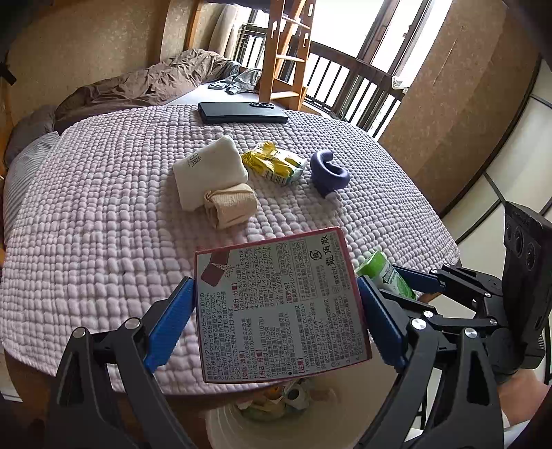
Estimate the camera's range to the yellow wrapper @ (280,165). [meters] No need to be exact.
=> 0.25
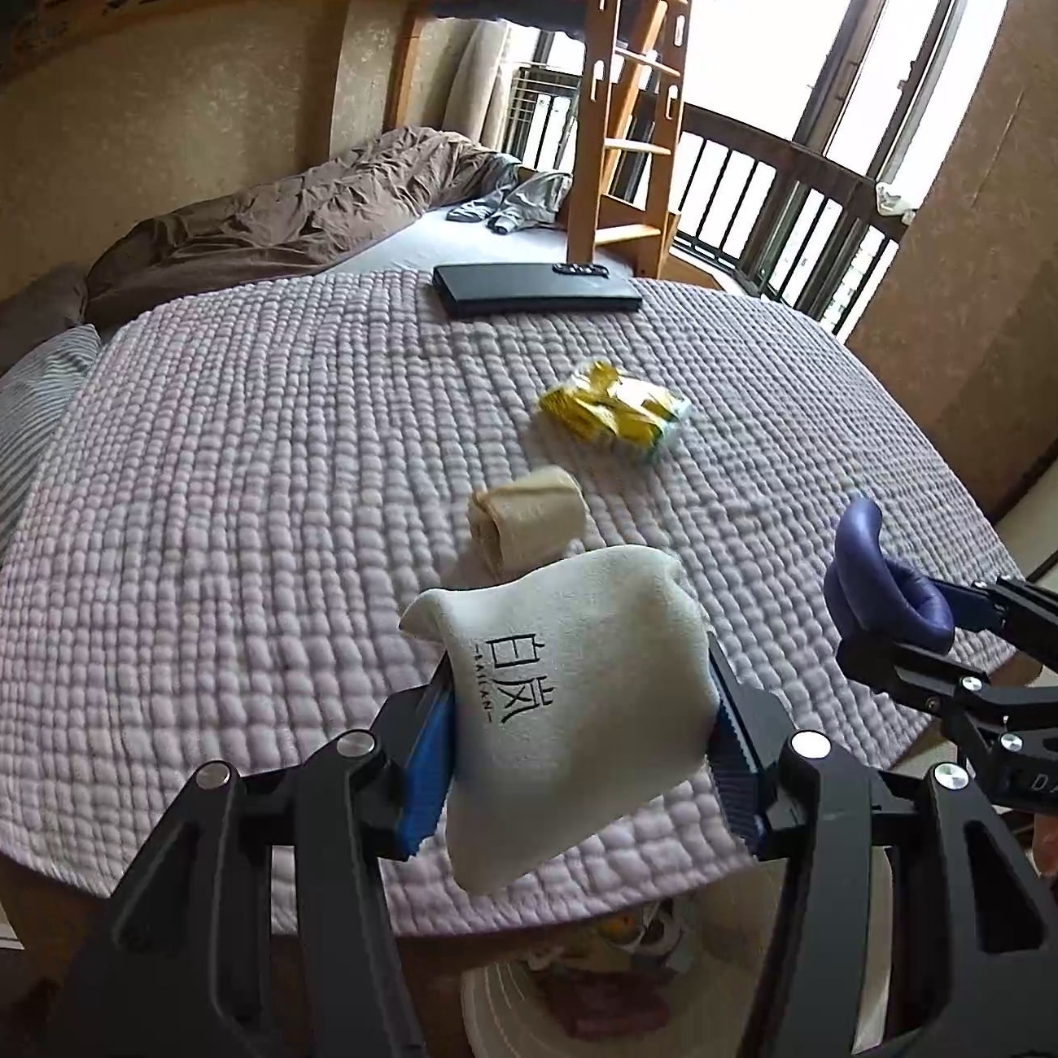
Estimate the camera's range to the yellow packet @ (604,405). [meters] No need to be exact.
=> 0.26
